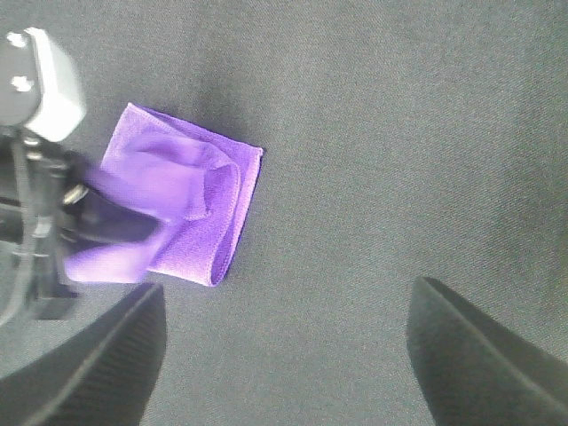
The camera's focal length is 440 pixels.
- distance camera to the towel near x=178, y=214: 15 inches
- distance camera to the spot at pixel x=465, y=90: 14 inches
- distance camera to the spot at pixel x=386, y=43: 14 inches
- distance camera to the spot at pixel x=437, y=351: 4 inches
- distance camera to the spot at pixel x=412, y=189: 14 inches
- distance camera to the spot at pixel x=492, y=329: 4 inches
